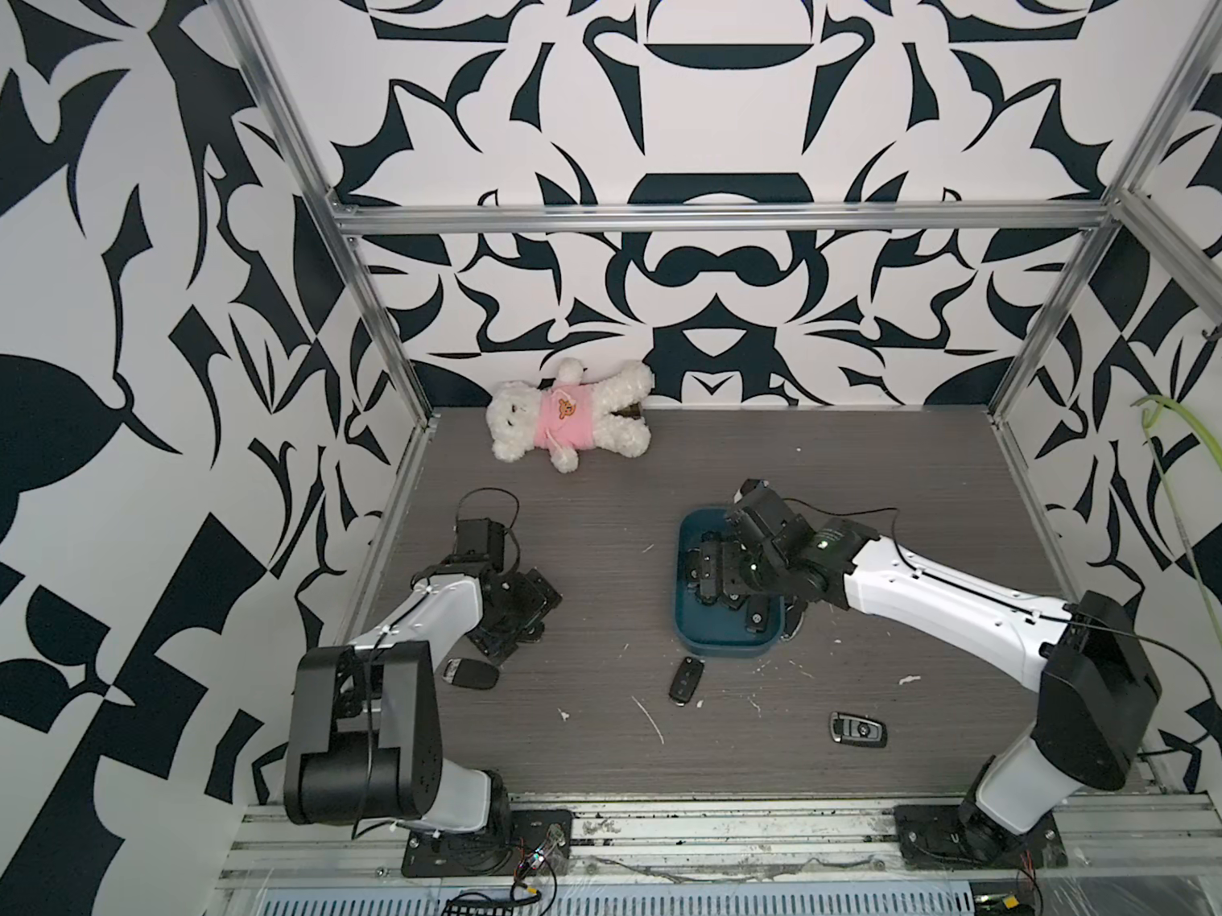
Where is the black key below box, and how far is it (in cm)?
(687, 676), 87.3 cm
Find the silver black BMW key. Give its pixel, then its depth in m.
(855, 730), 0.828 m
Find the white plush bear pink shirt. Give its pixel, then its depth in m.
(565, 418), 1.102 m
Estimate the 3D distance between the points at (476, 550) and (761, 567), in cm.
34.7
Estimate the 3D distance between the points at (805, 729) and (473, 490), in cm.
55.0
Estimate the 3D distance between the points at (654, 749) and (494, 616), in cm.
28.8
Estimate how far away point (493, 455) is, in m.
1.126
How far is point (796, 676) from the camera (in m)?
0.894
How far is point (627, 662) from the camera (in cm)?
90.8
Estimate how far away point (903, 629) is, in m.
0.561
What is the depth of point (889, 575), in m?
0.552
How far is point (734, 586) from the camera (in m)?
0.749
